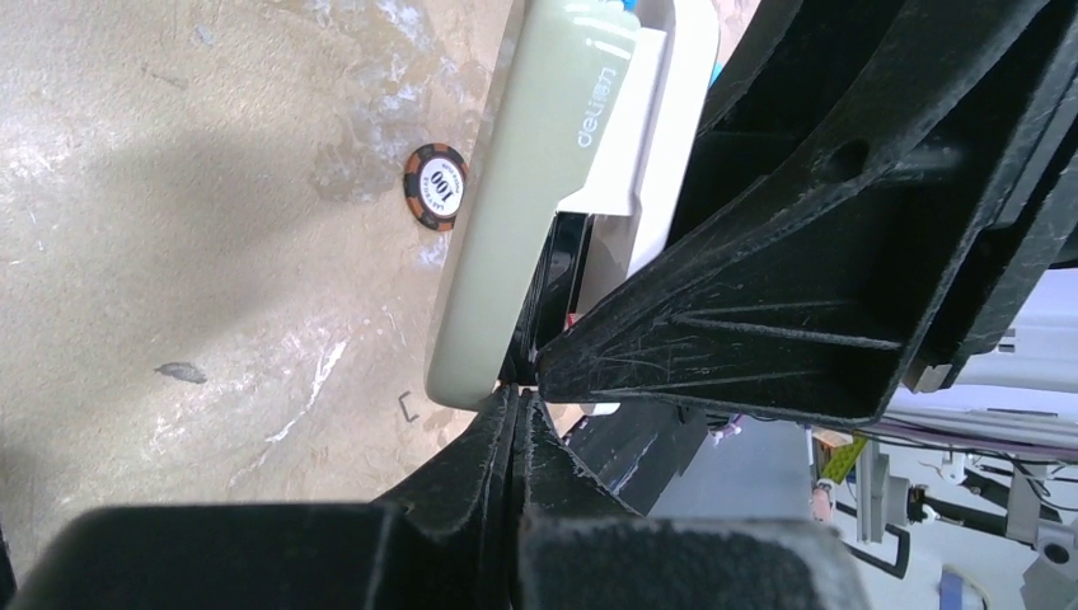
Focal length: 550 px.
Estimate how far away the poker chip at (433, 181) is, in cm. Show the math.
Real span ≈ 3.9 cm
Edges: (425, 225), (441, 144)
Span in the image = sqrt((441 - 425)^2 + (225 - 144)^2) = 83 px
Distance from the camera = focal length * real span / span in the image = 550 * 3.9 / 83 = 25.8 cm
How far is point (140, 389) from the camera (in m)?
0.16
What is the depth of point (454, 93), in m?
0.26
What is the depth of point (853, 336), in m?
0.12
